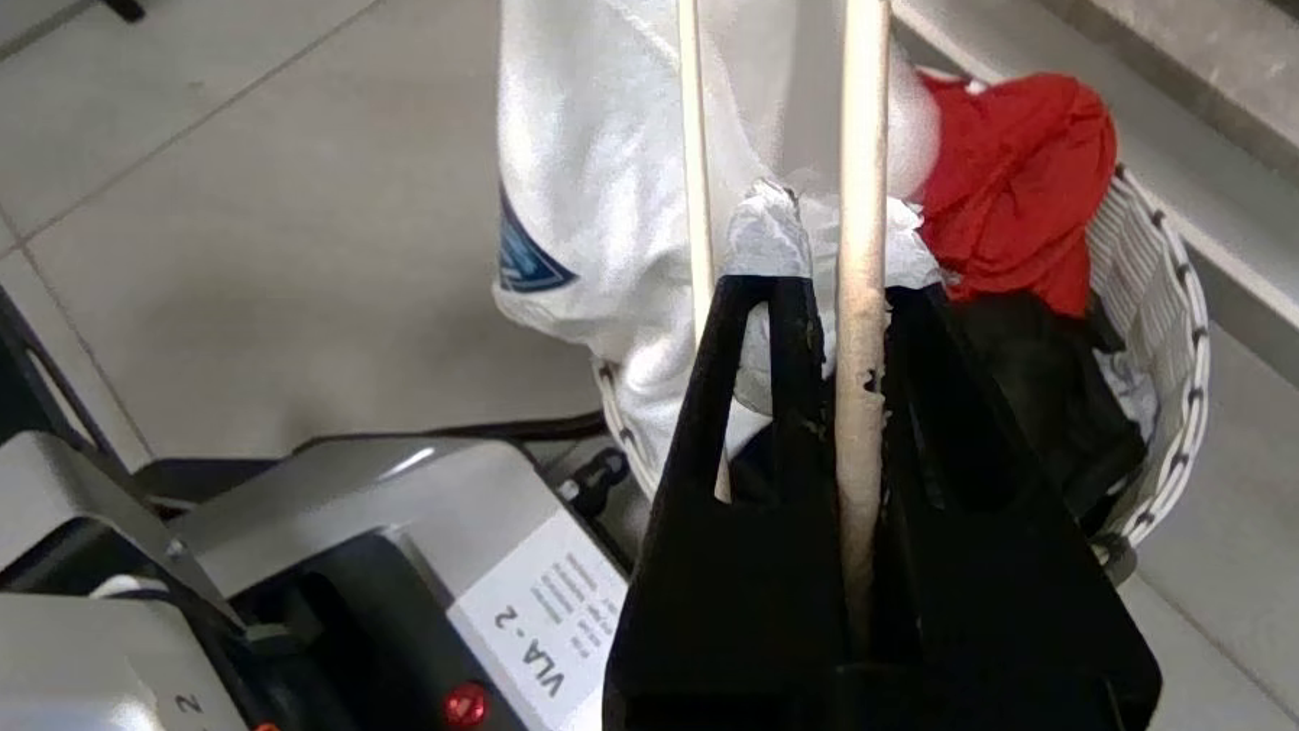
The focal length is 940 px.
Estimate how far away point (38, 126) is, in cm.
119.1
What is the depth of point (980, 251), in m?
0.566
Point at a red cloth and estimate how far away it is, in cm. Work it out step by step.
Pixel: (1017, 187)
Edge pixels: (1016, 288), (1022, 80)
Span in the image = √((1022 − 1016)² + (288 − 80)²) = 208 px
Physical span ≈ 13.1 cm
Depth = focal length × physical span / span in the image = 940 × 13.1 / 208 = 59.2 cm
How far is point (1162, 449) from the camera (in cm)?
53.7
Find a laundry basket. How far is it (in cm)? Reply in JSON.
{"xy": [1146, 281], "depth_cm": 60.9}
